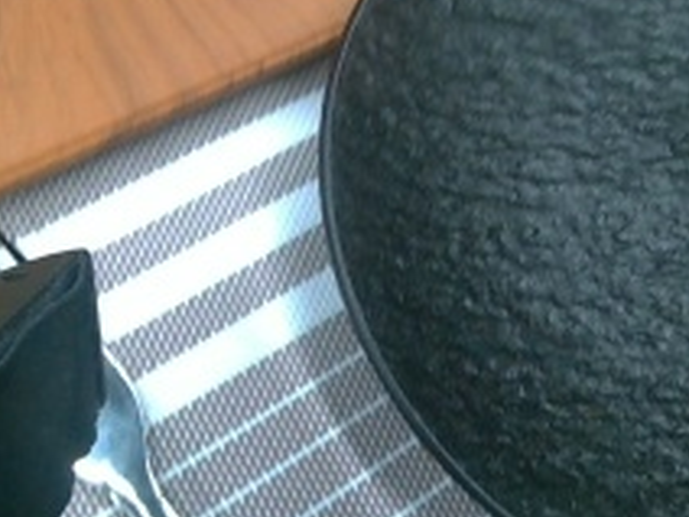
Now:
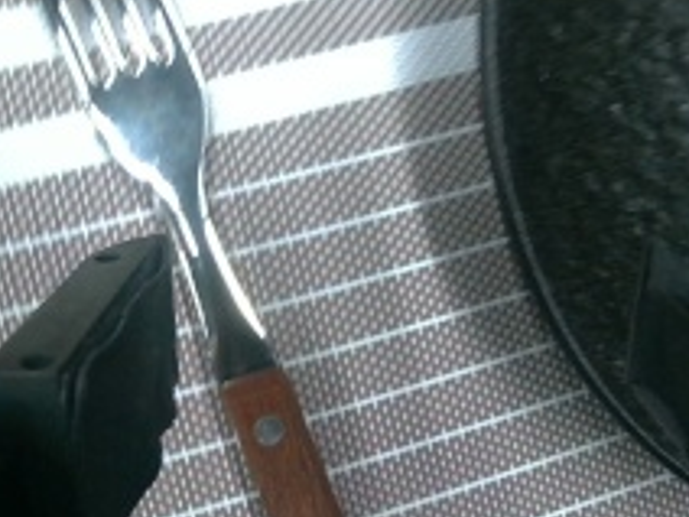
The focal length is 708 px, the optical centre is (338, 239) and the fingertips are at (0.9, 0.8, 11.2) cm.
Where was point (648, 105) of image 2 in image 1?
[493, 291]
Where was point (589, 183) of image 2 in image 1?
[468, 368]
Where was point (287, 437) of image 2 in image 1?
out of view
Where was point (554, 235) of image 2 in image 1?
[452, 421]
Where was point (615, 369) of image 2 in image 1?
out of view
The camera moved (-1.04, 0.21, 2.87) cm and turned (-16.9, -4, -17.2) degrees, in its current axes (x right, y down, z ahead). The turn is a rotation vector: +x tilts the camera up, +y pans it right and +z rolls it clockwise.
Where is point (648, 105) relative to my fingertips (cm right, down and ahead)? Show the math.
In image 1: (493, 291)
Lens distortion: small
Corrected for the turn = (493, 291) rotated by (16.9, 4, 17.2) degrees = (556, 135)
Disparity in x = 556 - 648 = -92 px
Pixels from centre = 556 - 338 = 218 px
Depth = (focal length · move right - pixels from centre · move ahead) / disparity = (708 · (-1.04) - 218 · 2.87) / (-92) = (-736.32 - 625.66) / (-92) = -1361.98 / (-92) = 14.8 cm
Right of the camera = (x - centre x) · depth / focal length = (648 - 338) · 14.8 / 708 = 6.5 cm
Down from the camera = (y - centre y) · depth / focal length = (105 - 239) · 14.8 / 708 = -2.8 cm
Offset = (right, down, depth) - fingertips = (6.5, -2.8, 14.8) - (0.9, 0.8, 11.2) = (5.6, -3.6, 3.6) cm
If I closed now, would that point be between the fingertips? no
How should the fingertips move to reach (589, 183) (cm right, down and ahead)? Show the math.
In image 1: (468, 368)
Lens distortion: small
Corrected for the turn = (468, 368) rotated by (16.9, 4, 17.2) degrees = (504, 201)
Disparity in x = 504 - 589 = -85 px
Pixels from centre = 504 - 338 = 166 px
Depth = (focal length · move right - pixels from centre · move ahead) / disparity = (708 · (-1.04) - 166 · 2.87) / (-85) = (-736.32 - 476.42) / (-85) = -1212.74 / (-85) = 14.3 cm
Right of the camera = (x - centre x) · depth / focal length = (589 - 338) · 14.3 / 708 = 5.1 cm
Down from the camera = (y - centre y) · depth / focal length = (183 - 239) · 14.3 / 708 = -1.1 cm
Offset = (right, down, depth) - fingertips = (5.1, -1.1, 14.3) - (0.9, 0.8, 11.2) = (4.2, -1.9, 3.1) cm
If I closed now, would that point be between the fingertips? no
